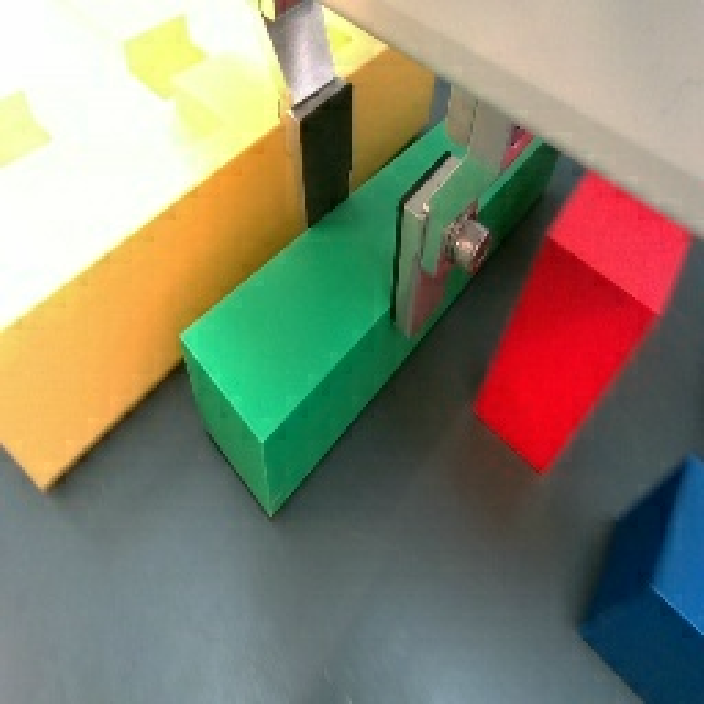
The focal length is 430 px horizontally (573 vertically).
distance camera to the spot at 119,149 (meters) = 0.156
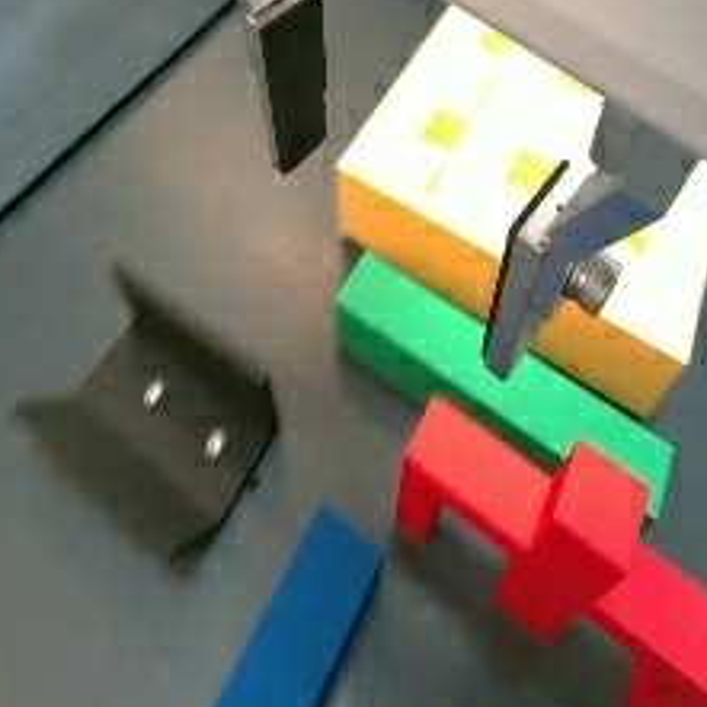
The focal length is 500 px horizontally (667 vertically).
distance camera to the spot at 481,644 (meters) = 0.261
